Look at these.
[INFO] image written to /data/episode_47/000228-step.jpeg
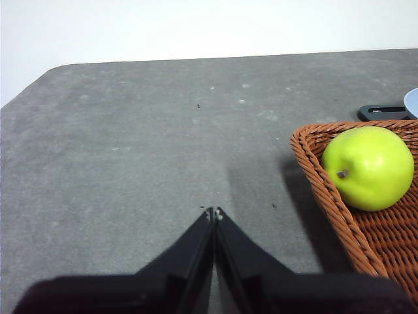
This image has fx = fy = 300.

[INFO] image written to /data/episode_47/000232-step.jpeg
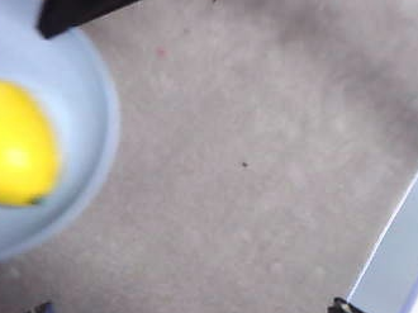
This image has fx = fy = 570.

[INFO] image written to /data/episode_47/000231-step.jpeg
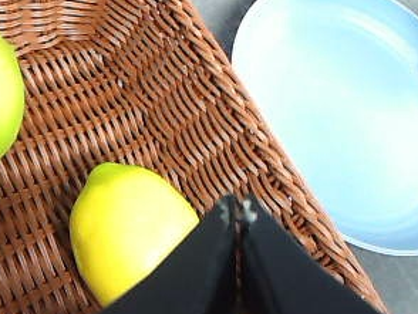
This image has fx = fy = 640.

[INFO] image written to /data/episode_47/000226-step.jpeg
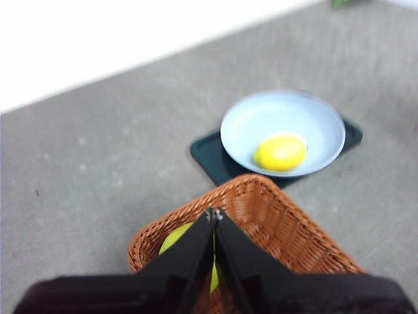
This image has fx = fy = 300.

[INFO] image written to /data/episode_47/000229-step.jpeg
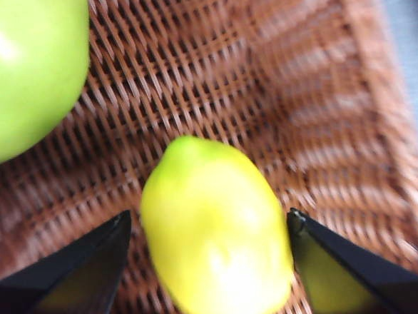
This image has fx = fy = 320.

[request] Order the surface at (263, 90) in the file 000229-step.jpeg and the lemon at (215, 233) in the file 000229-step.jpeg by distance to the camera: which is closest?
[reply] The lemon at (215, 233) in the file 000229-step.jpeg.
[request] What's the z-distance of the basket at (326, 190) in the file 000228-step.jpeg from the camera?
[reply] Maybe 0.223 m.
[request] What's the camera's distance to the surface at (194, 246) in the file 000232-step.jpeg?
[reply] The depth is 0.441 m.
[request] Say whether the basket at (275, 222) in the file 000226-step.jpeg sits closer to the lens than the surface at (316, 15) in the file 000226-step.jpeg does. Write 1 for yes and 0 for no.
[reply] 1
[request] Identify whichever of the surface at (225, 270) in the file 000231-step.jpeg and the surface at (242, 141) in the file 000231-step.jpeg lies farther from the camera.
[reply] The farther one is the surface at (242, 141) in the file 000231-step.jpeg.
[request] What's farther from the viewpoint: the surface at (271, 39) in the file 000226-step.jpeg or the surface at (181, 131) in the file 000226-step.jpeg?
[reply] The surface at (271, 39) in the file 000226-step.jpeg lies farther out.
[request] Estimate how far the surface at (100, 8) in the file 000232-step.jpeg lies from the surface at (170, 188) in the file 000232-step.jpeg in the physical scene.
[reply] It comes to 0.149 m.
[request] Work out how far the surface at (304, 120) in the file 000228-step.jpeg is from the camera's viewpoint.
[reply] I'd estimate 0.459 m.
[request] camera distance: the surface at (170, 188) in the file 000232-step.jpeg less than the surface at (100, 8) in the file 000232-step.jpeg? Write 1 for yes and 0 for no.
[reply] 0
